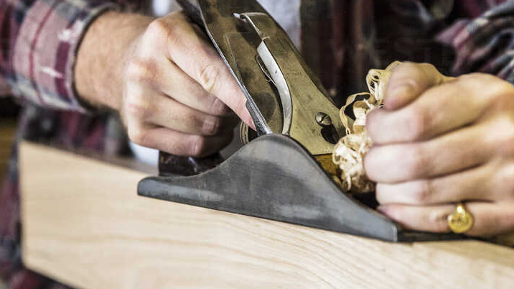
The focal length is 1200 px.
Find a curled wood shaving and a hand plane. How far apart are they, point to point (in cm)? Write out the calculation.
Curled wood shaving: pixel (356, 134), depth ~ 70.6 cm
Hand plane: pixel (278, 134), depth ~ 70.5 cm
Offset across the image ~ 4.6 cm
Depth offset = 70.6 - 70.5 = 0.1 cm
Distance = sqrt(offset across the image**2 + depth offset**2) = sqrt(4.6**2 + 0.1**2) = 4.6 cm
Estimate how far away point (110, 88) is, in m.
0.900
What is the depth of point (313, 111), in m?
0.761
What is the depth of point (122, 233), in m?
0.911
